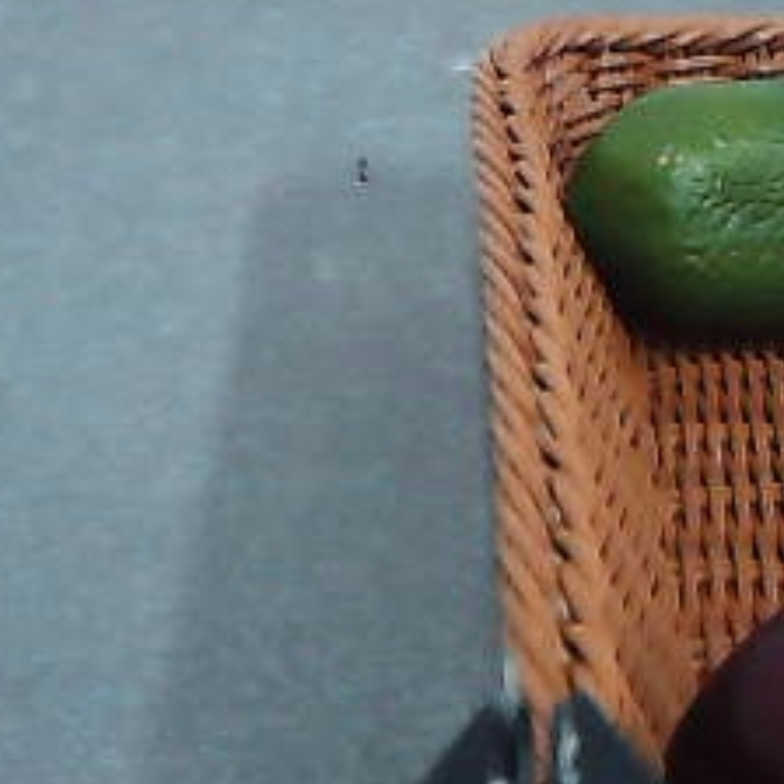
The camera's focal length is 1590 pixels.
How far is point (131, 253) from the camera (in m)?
0.43
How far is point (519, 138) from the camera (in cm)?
33.9
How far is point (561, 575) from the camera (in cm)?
22.2
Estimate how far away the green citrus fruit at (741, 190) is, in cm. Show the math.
Real size ≈ 5.6 cm
Edges: (736, 83), (749, 331)
Size in the image = √((749 − 736)² + (331 − 83)²) = 248 px
Distance = focal length × real size / size in the image = 1590 × 5.6 / 248 = 35.9 cm
